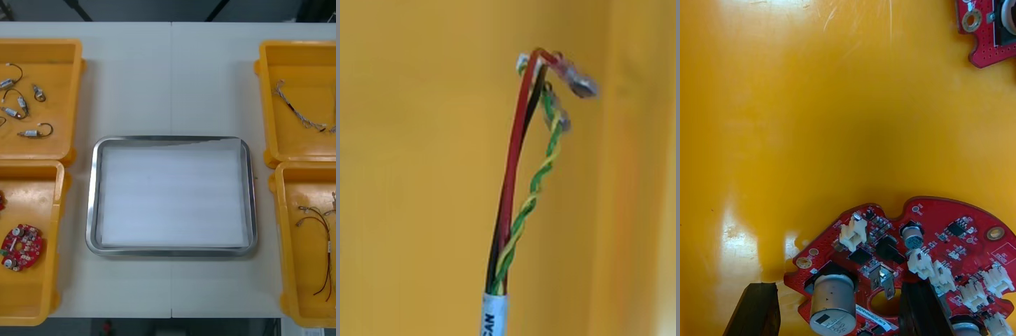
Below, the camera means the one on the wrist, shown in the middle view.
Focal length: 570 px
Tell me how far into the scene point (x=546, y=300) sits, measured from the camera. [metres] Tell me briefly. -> Along the camera's viewing axis, point (x=546, y=300) is 0.292 m out.
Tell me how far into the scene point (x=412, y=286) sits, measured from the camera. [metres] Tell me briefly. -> Along the camera's viewing axis, point (x=412, y=286) is 0.279 m out.
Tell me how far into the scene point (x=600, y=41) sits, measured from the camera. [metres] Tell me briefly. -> Along the camera's viewing axis, point (x=600, y=41) is 0.256 m out.
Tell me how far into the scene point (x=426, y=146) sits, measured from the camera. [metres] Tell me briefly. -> Along the camera's viewing axis, point (x=426, y=146) is 0.259 m out.
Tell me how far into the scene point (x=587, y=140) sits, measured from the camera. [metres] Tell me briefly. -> Along the camera's viewing axis, point (x=587, y=140) is 0.269 m out.
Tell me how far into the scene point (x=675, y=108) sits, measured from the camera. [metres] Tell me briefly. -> Along the camera's viewing axis, point (x=675, y=108) is 0.203 m out.
